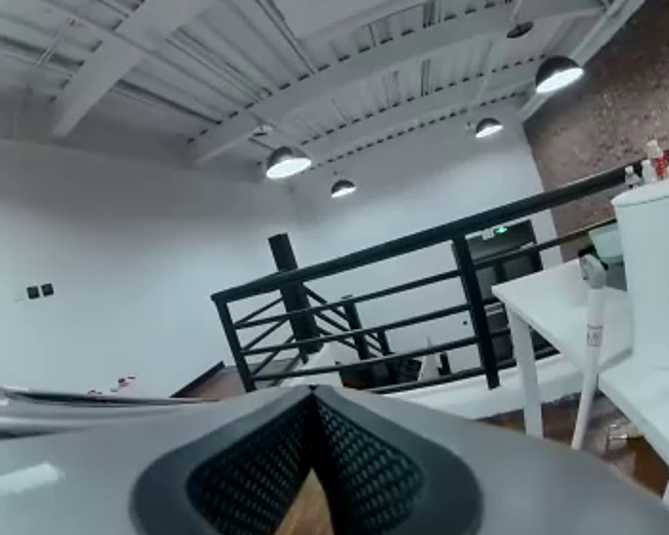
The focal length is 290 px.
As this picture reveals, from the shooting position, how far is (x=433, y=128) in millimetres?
5708

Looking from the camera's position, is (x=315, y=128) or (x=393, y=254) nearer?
(x=393, y=254)

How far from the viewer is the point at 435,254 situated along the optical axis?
5786mm

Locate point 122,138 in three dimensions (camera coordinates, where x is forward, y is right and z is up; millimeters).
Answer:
(2475, -2297, 1384)

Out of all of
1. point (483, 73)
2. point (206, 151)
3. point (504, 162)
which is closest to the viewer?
point (206, 151)

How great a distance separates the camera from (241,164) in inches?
184.18

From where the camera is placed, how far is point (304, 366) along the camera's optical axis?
8.330ft

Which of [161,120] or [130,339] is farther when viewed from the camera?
[161,120]

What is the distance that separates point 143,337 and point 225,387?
37.76 inches

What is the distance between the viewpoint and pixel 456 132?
5.607 metres

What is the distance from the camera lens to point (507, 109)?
5241 millimetres

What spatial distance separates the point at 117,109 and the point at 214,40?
4.145 ft

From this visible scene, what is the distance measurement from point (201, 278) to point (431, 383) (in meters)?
2.909

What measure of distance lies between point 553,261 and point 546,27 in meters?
4.619

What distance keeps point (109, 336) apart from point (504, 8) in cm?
513.9

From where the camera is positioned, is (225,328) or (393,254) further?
(225,328)

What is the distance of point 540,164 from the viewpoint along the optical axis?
205.21 inches

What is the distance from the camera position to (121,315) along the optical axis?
2247 millimetres

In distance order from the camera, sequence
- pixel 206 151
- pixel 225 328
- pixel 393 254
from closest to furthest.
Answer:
pixel 393 254, pixel 225 328, pixel 206 151

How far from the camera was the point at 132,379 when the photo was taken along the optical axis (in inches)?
78.57

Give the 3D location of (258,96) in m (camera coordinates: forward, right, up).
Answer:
(2.976, -0.890, 2.025)

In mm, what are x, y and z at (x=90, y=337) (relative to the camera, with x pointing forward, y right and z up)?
(1925, -2023, -631)

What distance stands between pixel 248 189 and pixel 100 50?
3423 millimetres
